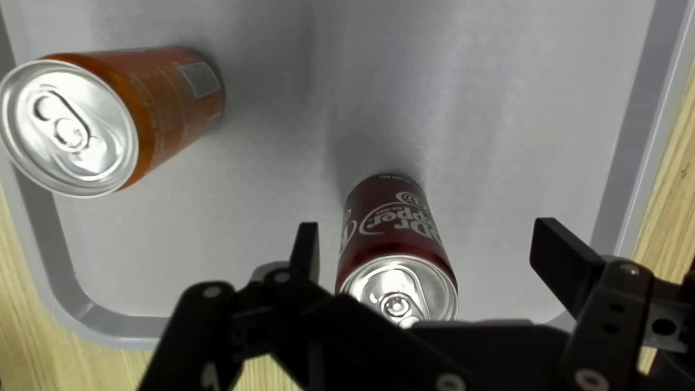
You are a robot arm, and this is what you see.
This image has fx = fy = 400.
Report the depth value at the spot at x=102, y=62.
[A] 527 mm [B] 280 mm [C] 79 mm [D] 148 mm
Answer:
D
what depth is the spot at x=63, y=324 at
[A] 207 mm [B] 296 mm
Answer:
B
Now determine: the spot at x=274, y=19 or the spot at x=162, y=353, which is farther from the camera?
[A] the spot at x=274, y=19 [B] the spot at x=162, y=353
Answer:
A
